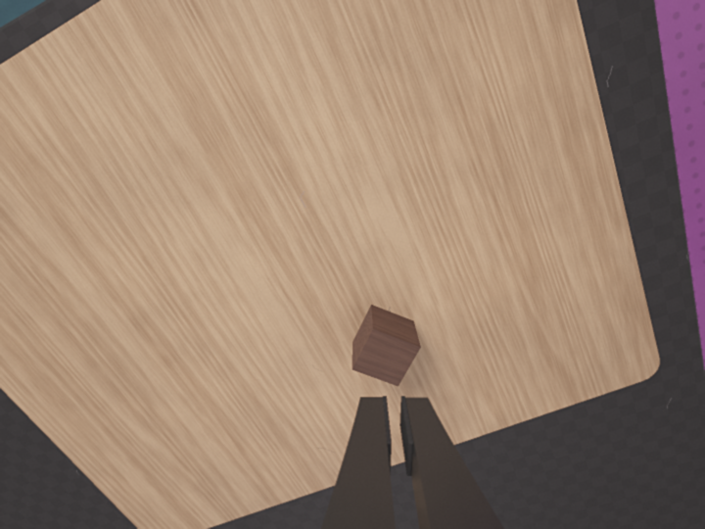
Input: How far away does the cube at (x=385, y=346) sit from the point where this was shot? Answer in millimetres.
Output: It's 185 mm away.
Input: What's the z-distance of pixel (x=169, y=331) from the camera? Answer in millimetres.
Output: Its depth is about 212 mm.
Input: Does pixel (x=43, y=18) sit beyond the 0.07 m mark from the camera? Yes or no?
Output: Yes.
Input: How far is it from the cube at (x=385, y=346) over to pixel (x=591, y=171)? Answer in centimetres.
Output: roughly 12.2 cm
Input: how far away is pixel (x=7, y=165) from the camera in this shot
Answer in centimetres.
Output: 18.0 cm.
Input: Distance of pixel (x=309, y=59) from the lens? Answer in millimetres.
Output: I'd say 163 mm.
